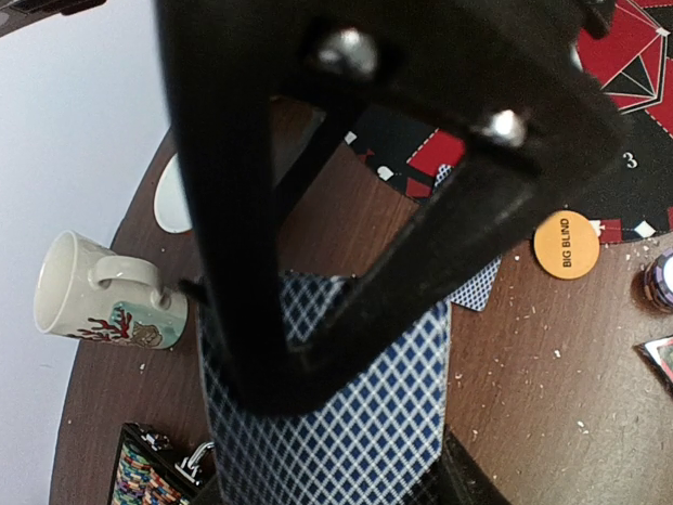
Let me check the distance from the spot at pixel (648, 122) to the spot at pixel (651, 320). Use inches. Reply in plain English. Between the spot at pixel (648, 122) and the spot at pixel (651, 320), the distance is 6.5in.
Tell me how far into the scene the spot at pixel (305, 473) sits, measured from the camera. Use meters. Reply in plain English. Measured from the camera, the spot at pixel (305, 473) is 0.069m away.
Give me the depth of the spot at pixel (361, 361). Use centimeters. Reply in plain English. The camera sees the spot at pixel (361, 361) at a depth of 6.1cm.
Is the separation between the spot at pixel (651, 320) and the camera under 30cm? Yes.
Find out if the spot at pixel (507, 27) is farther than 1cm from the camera Yes.
